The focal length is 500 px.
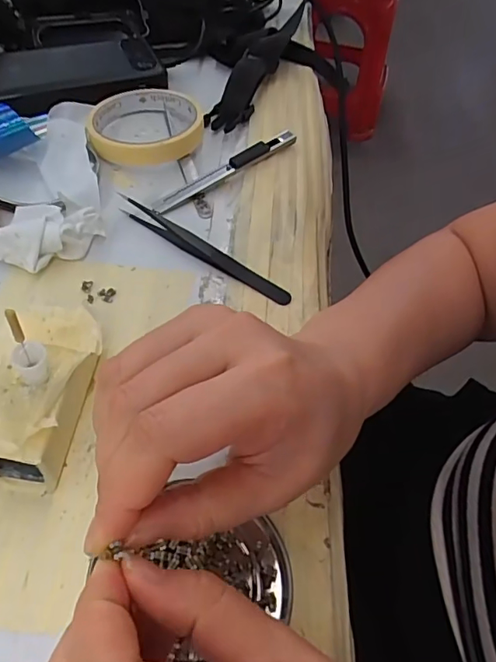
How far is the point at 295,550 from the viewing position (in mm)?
222

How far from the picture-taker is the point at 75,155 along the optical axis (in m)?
0.35

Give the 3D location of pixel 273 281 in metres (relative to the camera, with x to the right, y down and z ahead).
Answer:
(0.015, -0.031, 0.311)

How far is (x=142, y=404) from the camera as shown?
0.16 meters

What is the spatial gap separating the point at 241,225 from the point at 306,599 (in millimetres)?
222

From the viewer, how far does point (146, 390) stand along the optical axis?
161 mm

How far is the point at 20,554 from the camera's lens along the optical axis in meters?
0.21

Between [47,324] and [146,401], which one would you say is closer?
[146,401]

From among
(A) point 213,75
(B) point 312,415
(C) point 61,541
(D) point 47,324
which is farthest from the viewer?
(A) point 213,75

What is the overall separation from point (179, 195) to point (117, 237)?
0.06 meters

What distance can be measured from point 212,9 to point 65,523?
0.48 metres

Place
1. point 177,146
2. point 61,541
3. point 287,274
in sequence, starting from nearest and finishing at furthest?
1. point 61,541
2. point 287,274
3. point 177,146

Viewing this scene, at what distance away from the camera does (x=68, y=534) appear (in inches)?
8.53

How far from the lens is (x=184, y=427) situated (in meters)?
0.15

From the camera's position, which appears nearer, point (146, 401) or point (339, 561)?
point (146, 401)

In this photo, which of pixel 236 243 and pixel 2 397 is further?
pixel 236 243

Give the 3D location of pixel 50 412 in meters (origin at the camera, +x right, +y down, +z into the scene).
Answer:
(-0.085, 0.035, 0.211)

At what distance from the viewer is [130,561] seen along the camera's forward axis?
0.15 m

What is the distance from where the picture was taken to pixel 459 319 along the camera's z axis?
330mm

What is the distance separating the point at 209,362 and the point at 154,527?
5.4 centimetres

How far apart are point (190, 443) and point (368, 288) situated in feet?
0.66

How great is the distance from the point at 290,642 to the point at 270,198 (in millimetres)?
270

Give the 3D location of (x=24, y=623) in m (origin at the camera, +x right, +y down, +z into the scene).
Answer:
(-0.087, 0.114, 0.196)
